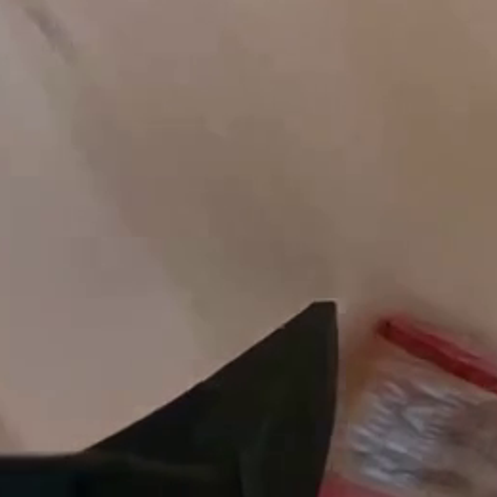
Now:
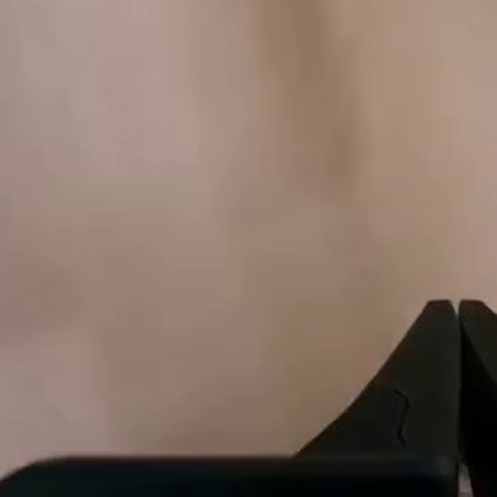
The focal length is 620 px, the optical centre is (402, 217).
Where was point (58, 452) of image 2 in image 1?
out of view
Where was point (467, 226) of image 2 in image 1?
out of view
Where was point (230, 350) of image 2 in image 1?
[215, 1]
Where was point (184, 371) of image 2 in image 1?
[143, 46]
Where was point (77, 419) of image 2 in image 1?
out of view
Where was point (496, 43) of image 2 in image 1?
out of view
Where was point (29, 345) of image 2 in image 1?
out of view
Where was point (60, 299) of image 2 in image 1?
out of view
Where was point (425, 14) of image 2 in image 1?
out of view
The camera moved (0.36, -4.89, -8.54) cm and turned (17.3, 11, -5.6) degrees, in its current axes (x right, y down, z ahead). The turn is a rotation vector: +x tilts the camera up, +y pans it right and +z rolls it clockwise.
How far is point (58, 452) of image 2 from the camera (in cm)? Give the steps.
Same point in image 1: out of view, so can't triangulate
Depth by eye ≈ 17.4 cm
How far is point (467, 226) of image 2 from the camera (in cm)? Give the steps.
Same point in image 1: out of view, so can't triangulate
Depth by eye ≈ 20.6 cm
